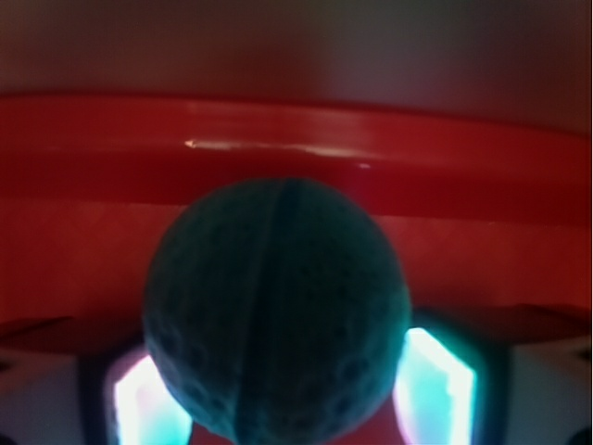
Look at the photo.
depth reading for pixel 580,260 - 9 cm.
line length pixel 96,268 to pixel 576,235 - 14 cm.
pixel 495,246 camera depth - 8 cm.
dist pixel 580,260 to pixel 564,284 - 1 cm.
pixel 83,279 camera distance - 8 cm.
